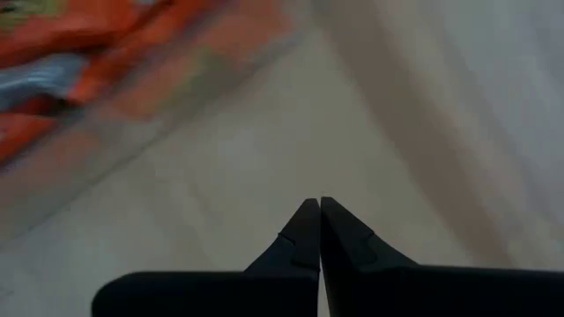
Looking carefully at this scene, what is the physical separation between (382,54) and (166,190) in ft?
0.43

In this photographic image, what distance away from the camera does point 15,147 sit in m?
0.15

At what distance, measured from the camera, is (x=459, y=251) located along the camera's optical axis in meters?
0.15

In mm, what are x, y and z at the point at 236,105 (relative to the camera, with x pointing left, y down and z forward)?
(24, -28, 146)

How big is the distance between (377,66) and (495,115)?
0.06m

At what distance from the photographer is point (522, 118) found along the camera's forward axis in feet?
0.47

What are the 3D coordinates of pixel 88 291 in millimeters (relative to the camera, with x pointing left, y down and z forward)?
(107, 72, 156)

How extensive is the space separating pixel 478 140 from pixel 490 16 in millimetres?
61

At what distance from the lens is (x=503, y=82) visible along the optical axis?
0.463 feet

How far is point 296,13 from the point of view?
0.14 metres

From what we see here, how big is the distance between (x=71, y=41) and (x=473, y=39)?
19.8cm

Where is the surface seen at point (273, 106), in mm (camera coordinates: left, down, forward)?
(5, -27, 145)

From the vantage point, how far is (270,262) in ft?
0.20

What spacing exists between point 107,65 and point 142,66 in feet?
0.06

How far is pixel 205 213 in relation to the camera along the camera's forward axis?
0.494 ft

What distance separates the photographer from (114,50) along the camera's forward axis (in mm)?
143

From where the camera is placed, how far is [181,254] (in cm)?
15.3

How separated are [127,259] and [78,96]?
0.09 meters
